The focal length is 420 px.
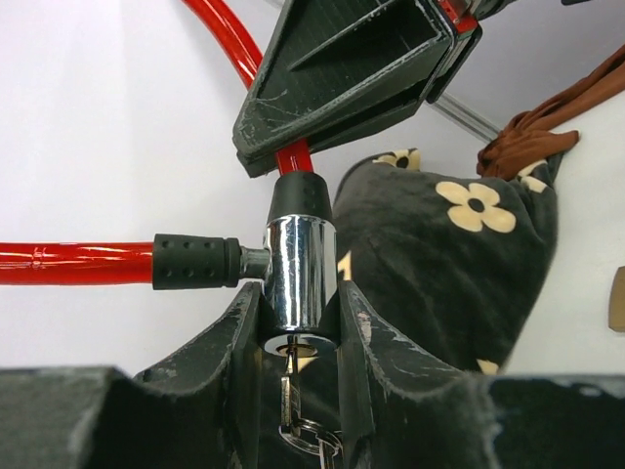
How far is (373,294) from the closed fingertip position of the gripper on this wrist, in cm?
37.3

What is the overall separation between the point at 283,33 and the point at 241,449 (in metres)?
0.136

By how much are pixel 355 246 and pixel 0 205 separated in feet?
1.756

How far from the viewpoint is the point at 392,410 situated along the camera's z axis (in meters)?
0.050

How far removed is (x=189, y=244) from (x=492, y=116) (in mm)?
906

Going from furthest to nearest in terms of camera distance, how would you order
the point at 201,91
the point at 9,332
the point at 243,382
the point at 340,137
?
the point at 201,91, the point at 9,332, the point at 340,137, the point at 243,382

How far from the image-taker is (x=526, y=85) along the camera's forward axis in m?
0.791

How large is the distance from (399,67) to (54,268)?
12.7 cm

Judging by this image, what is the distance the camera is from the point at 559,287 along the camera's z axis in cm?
49.5

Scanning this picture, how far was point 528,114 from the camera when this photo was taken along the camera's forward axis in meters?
0.749

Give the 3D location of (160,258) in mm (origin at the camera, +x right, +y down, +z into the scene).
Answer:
(-44, 7, 122)

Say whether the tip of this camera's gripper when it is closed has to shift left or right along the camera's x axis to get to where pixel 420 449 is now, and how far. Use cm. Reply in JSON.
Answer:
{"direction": "right", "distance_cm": 1.6}

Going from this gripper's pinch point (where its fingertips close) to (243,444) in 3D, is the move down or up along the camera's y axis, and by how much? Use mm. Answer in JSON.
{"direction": "down", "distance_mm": 21}

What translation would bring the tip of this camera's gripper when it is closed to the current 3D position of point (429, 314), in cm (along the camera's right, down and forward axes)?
(14.0, 7.4, 34.6)

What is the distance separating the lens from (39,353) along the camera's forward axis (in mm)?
585

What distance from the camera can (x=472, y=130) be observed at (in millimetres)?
914

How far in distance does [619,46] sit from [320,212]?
2.499ft

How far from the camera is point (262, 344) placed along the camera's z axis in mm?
119

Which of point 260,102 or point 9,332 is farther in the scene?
point 9,332

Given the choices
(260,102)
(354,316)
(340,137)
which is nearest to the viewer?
(354,316)

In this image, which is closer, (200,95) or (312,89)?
(312,89)

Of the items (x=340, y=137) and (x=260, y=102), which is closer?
(x=260, y=102)

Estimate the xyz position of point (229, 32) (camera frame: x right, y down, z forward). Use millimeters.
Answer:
(-32, -76, 158)

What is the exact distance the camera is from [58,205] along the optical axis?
648mm

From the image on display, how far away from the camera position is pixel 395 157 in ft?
2.591

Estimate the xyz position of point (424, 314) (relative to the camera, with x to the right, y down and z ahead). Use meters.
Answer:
(0.131, 0.093, 0.495)

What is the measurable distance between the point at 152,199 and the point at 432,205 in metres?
0.443
